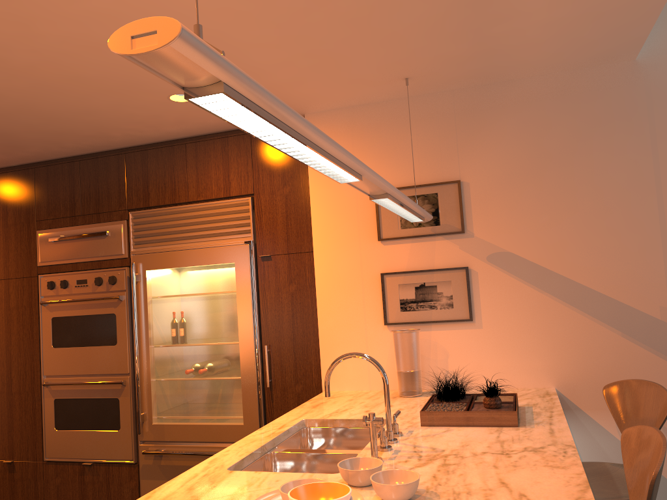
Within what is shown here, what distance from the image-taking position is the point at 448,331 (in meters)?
3.22

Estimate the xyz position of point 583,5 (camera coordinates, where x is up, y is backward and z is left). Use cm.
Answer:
(100, -236, -102)

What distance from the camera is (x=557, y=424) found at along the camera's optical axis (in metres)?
2.28

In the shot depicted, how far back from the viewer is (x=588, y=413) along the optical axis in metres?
2.98

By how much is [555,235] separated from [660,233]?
50 centimetres

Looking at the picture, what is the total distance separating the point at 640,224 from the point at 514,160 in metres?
0.71

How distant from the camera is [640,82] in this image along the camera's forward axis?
2.99m

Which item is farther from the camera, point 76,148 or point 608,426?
point 76,148

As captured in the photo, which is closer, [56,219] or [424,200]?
[424,200]

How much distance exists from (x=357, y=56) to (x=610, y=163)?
143 cm

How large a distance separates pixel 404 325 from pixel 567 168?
1.22 meters

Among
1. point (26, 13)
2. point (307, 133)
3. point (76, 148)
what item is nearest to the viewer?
point (307, 133)

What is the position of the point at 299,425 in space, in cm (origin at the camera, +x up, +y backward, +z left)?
(-80, -264, 15)

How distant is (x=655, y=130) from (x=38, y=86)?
3.10m

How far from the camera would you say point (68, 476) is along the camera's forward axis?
3.98 meters

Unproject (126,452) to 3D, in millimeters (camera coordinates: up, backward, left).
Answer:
(-1344, -3839, 1374)

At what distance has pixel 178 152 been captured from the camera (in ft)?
12.6

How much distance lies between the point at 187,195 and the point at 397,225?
1433mm

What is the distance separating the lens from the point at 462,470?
70.6 inches

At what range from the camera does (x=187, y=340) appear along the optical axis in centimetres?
376

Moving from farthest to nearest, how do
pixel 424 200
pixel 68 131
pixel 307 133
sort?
pixel 68 131 → pixel 424 200 → pixel 307 133

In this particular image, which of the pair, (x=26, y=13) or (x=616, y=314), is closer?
(x=26, y=13)

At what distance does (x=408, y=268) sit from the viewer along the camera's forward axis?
3.30 m
